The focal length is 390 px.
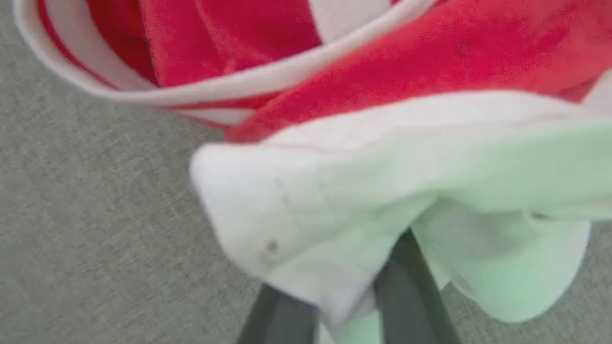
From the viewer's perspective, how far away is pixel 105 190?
0.117 meters

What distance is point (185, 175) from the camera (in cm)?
11.5

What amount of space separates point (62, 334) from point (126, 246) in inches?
1.40

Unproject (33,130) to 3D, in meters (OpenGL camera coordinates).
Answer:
(-0.076, 0.012, -0.115)

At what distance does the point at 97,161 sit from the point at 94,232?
21 millimetres

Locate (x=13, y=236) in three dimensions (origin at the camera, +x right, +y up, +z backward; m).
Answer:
(-0.084, -0.018, -0.123)

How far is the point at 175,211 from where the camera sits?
0.118 meters

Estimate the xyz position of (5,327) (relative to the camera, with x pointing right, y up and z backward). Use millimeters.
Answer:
(-91, -47, -130)

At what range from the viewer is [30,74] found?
11.1cm

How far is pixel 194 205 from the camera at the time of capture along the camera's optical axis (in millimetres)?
117

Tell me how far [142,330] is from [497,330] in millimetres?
110

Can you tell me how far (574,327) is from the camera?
0.125m

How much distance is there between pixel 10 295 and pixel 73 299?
1.9 cm

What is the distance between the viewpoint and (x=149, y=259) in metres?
0.121

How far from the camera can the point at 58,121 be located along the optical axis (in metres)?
0.114

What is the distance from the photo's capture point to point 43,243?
0.122 m
